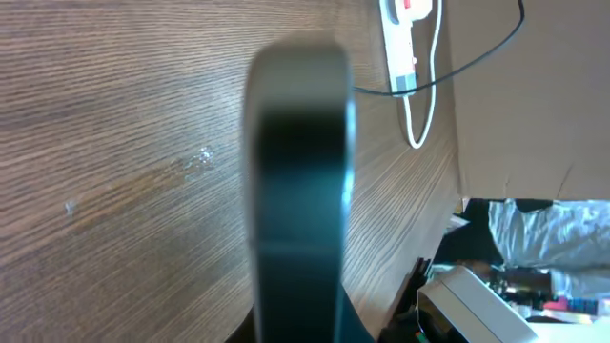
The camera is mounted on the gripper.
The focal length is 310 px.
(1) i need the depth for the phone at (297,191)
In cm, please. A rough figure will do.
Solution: About 5 cm
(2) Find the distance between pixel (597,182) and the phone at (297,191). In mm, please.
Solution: About 902 mm
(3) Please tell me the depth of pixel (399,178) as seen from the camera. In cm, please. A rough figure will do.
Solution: About 49 cm
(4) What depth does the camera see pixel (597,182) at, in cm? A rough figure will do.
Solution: About 68 cm
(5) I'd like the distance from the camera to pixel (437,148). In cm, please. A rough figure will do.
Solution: About 65 cm
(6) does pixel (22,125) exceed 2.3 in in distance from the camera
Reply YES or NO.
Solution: YES
